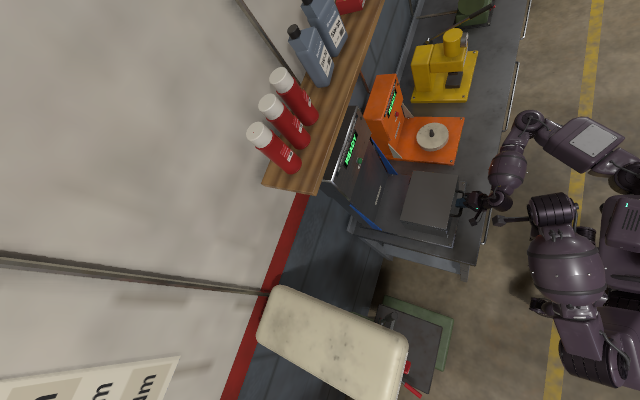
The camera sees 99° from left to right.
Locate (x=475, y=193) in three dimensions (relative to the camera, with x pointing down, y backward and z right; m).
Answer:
(-0.027, -1.142, 0.646)

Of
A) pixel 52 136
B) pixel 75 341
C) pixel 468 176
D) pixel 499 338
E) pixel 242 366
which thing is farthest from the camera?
pixel 499 338

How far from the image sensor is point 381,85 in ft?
4.600

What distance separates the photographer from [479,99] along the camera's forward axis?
1.570m

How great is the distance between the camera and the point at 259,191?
0.953 metres

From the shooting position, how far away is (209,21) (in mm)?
697

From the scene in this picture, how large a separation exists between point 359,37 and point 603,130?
93.0cm

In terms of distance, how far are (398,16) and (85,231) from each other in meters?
1.982

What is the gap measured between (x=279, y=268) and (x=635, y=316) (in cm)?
106.6

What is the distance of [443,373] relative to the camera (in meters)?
1.917

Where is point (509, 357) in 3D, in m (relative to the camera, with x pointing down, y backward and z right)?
(1.030, -1.797, 1.239)

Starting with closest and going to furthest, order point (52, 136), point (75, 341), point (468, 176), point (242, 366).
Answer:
point (52, 136) → point (75, 341) → point (242, 366) → point (468, 176)

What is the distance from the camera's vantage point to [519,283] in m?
1.912

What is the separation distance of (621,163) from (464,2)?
1.265m

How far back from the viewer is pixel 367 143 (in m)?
1.226

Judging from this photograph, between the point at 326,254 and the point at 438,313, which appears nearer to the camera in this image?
the point at 326,254

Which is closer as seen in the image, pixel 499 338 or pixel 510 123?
pixel 499 338

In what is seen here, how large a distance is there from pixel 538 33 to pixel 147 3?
3229 millimetres

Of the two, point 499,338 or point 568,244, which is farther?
point 499,338

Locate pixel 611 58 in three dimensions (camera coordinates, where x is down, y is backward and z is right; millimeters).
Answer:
(-1116, -2167, 2298)

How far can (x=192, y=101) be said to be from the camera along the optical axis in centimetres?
69.5

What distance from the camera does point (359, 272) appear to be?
193.4cm

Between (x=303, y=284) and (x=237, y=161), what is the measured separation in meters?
0.716
